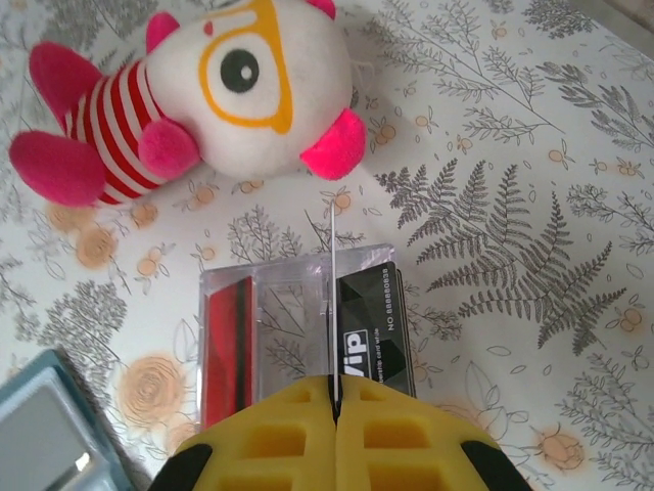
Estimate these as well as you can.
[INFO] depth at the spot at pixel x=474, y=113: 27.2 centimeters
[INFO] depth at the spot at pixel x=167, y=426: 22.9 centimeters
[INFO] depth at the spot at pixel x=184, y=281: 25.6 centimeters
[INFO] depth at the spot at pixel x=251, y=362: 19.0 centimeters
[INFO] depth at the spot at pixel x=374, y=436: 6.9 centimeters
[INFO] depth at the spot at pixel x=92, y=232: 27.5 centimeters
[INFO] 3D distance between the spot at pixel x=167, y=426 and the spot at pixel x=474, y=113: 27.8 centimeters
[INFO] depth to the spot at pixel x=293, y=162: 22.3 centimeters
